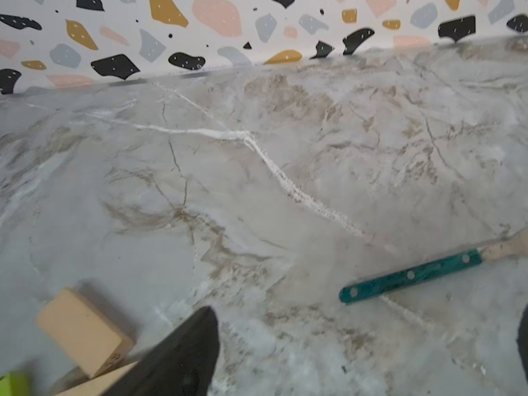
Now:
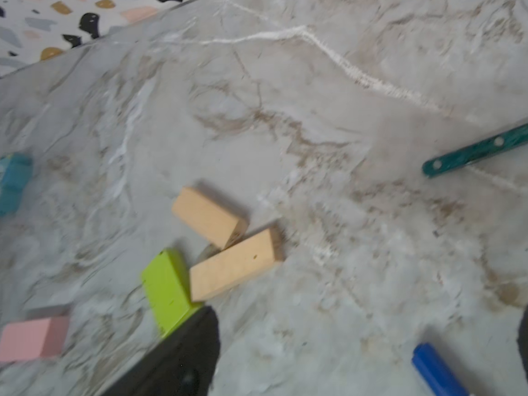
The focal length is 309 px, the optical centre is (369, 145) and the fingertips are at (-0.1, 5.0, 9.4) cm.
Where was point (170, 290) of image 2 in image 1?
out of view
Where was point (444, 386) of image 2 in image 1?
out of view
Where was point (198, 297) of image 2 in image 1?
out of view
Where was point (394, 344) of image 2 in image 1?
out of view
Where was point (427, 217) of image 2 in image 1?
[337, 349]
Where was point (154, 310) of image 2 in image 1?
out of view
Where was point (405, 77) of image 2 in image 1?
[335, 198]
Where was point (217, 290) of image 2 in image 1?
out of view
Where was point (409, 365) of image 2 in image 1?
out of view
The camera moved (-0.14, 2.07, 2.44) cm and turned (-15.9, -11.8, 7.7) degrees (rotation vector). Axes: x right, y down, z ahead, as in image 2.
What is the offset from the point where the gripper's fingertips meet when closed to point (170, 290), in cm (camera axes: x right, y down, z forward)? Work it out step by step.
Match in image 1: out of view, so can't triangulate
Depth by eye ≈ 25.1 cm
Right of the camera ≈ -16.2 cm
Down from the camera ≈ 11.0 cm
From the fingertips = (right, down, depth) - fingertips = (-16.2, 11.0, 25.1) - (-0.1, 5.0, 9.4) = (-16.1, 6.0, 15.7) cm
Is that point where the fingertips would close? no
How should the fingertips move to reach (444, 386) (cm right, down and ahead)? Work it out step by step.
Match in image 1: out of view, so can't triangulate
Depth by eye ≈ 17.1 cm
Right of the camera ≈ 4.2 cm
Down from the camera ≈ 12.5 cm
From the fingertips = (right, down, depth) - fingertips = (4.2, 12.5, 17.1) - (-0.1, 5.0, 9.4) = (4.3, 7.5, 7.7) cm
Is that point where the fingertips would close? no
